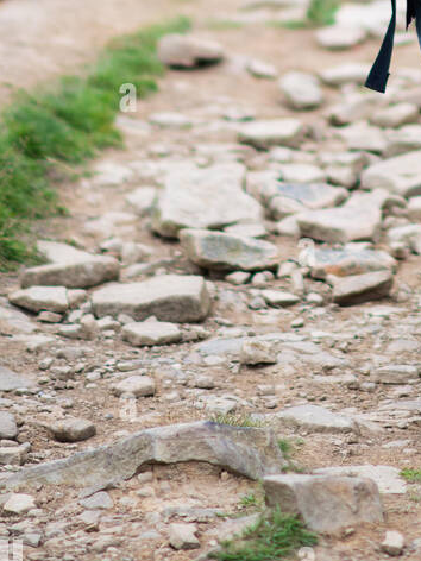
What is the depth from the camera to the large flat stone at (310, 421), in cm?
665.2
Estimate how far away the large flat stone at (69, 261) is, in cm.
819.5
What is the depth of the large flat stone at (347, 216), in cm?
914.8
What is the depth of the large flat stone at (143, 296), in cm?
794.1
